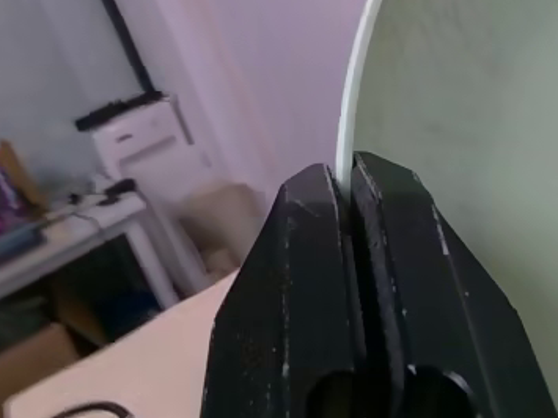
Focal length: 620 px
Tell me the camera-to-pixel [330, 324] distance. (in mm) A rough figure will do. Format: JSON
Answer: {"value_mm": 65}
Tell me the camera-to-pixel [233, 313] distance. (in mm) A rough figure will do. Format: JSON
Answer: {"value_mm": 70}
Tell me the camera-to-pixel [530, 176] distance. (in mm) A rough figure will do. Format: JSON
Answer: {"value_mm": 119}
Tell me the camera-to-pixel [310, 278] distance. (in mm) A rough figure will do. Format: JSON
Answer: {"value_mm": 69}
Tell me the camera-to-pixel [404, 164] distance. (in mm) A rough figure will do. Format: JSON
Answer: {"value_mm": 111}
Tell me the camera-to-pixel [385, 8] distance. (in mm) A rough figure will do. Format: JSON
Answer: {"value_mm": 104}
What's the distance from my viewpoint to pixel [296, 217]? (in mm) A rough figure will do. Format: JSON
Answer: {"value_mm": 77}
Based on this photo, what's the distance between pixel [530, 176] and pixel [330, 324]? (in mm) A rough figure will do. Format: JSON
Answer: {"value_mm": 71}
